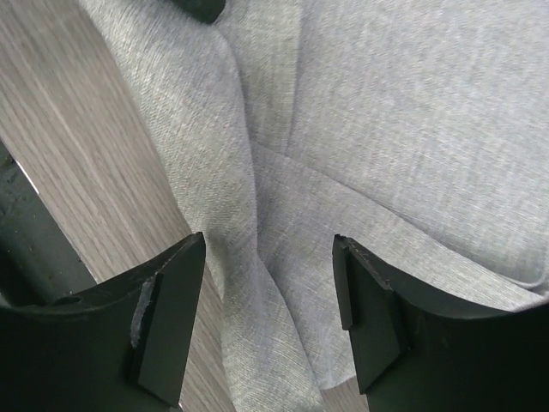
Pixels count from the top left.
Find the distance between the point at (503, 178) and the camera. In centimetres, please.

19.6 cm or so.

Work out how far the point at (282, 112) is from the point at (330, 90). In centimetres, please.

The distance is about 2.8 cm.

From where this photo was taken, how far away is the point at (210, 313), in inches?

Looks like 7.4 in.

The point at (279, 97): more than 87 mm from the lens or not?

yes

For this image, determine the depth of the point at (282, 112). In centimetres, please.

It's 17.3 cm away.

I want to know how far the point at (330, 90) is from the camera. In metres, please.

Looks like 0.174 m.

